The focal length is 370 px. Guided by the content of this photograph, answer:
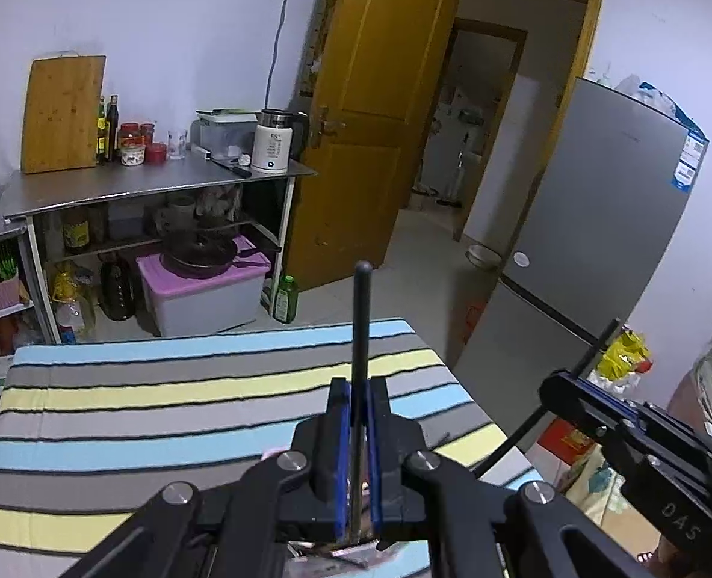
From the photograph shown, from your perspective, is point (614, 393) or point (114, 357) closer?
point (114, 357)

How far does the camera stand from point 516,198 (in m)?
2.793

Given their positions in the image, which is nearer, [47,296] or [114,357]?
[114,357]

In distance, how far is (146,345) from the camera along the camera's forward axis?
21.02 inches

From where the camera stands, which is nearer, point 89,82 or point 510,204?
point 89,82

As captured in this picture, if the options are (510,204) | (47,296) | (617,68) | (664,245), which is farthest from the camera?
(510,204)

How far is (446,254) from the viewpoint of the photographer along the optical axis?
2.940 metres

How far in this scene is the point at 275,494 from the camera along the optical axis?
0.223 ft

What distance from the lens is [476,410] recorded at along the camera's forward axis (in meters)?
0.562

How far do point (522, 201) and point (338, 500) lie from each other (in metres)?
3.120

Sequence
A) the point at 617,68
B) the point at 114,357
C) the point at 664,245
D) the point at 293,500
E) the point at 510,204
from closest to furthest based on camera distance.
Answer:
the point at 293,500 → the point at 114,357 → the point at 664,245 → the point at 617,68 → the point at 510,204

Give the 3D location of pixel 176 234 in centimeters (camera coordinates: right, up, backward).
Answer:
(-74.5, 22.9, -140.5)

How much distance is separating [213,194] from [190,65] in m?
0.598

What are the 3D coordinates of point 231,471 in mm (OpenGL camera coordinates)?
(-148, -217, -386)

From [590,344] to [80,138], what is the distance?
6.468 feet

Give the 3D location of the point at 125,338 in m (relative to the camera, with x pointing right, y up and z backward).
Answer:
(-1.009, -0.214, -1.389)

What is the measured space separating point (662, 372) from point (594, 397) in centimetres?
172.7

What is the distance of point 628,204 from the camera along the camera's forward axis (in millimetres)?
889

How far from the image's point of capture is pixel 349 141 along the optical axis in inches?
65.50

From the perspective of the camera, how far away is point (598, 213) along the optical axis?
96.8cm

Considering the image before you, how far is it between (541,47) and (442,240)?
1916 millimetres

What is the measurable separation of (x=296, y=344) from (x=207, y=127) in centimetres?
115.0

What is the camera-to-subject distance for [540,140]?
2.502 meters
